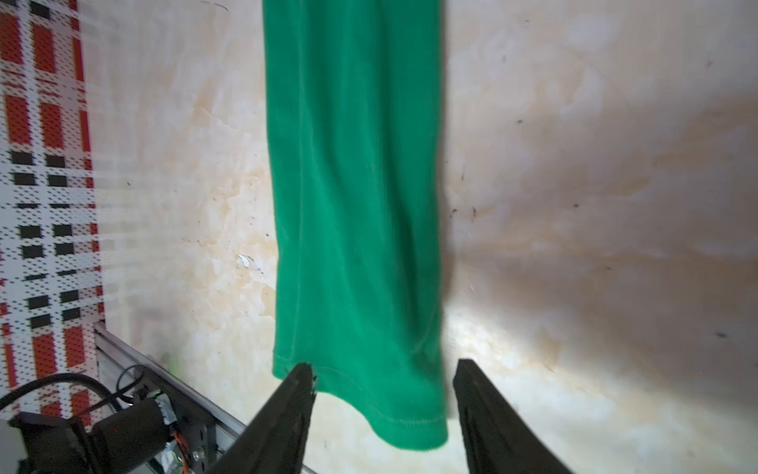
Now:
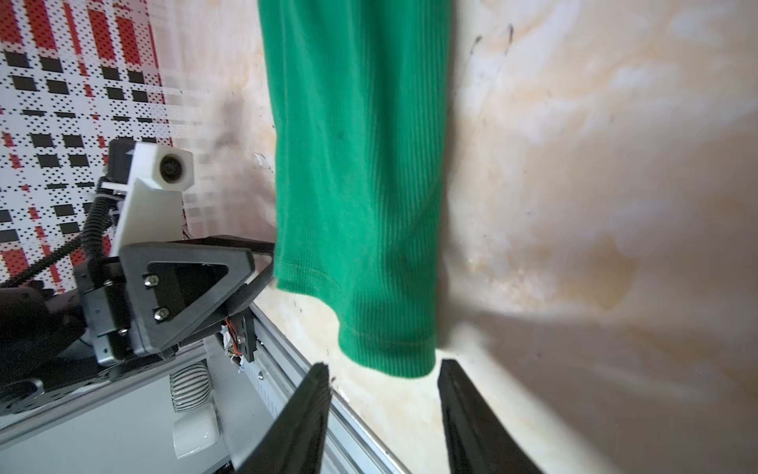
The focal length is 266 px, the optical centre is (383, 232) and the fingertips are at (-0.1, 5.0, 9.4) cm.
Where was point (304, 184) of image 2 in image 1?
[316, 294]
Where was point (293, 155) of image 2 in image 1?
[306, 270]
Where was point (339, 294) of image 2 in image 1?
[356, 387]
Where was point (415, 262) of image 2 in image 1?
[432, 357]
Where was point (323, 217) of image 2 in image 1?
[335, 321]
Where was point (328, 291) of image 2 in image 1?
[341, 385]
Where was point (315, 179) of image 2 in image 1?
[332, 290]
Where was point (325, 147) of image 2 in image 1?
[341, 268]
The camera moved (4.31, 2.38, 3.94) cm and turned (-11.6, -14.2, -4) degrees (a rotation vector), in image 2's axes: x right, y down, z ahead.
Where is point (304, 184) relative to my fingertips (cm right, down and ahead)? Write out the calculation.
In image 1: (316, 294)
Lens distortion: small
With the camera's turn undone = (316, 294) rotated by (11.6, 14.2, 4) degrees = (382, 236)
Disparity in x = 382 − 304 = 78 px
Pixels from centre = 382 − 383 = -1 px
Depth = (focal length × move right − pixels from centre × move ahead) ÷ disparity = (266 × 4.31 − (-1) × 3.94) ÷ 78 = (1146.46 − (-3.94)) ÷ 78 = 1150.4 ÷ 78 = 14.7 cm
Right of the camera ≈ -4.4 cm
Down from the camera ≈ -2.5 cm
Offset = (right, down, depth) − fingertips = (-4.4, -2.5, 14.7) − (-0.1, 5.0, 9.4) = (-4.3, -7.5, 5.3) cm
Would the fingertips close on that exact spot? no
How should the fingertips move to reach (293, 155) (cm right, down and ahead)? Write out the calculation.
In image 1: (306, 270)
Lens distortion: small
With the camera's turn undone = (306, 270) rotated by (11.6, 14.2, 4) degrees = (374, 212)
Disparity in x = 374 − 293 = 81 px
Pixels from centre = 374 − 383 = -9 px
Depth = (focal length × move right − pixels from centre × move ahead) ÷ disparity = (266 × 4.31 − (-9) × 3.94) ÷ 81 = (1146.46 − (-35.46)) ÷ 81 = 1181.92 ÷ 81 = 14.6 cm
Right of the camera ≈ -5.0 cm
Down from the camera ≈ -3.9 cm
Offset = (right, down, depth) − fingertips = (-5.0, -3.9, 14.6) − (-0.1, 5.0, 9.4) = (-4.9, -8.9, 5.2) cm
Would the fingertips close on that exact spot? no
